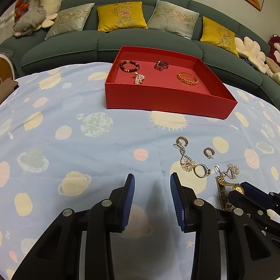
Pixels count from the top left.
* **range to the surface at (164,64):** 14 in
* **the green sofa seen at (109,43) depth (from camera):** 26 in
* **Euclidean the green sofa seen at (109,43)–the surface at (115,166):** 33 in
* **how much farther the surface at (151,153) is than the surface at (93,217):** 4 in
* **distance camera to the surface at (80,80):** 11 in
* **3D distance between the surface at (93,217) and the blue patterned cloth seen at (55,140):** 6 in
